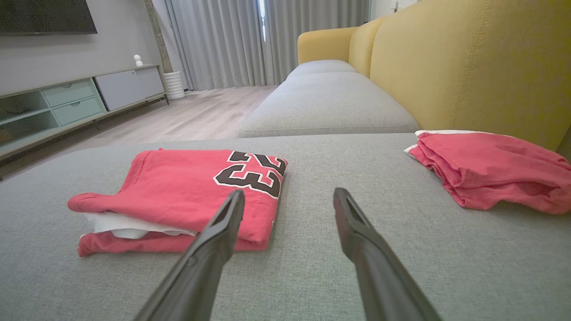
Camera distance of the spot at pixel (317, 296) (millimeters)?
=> around 171 millimeters
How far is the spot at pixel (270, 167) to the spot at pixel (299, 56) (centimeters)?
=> around 274 centimeters
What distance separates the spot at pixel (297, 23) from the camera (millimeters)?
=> around 3102 millimeters
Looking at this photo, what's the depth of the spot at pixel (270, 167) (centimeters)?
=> around 27 centimeters
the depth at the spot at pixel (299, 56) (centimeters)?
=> around 260 centimeters
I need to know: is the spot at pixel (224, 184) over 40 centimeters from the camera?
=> no
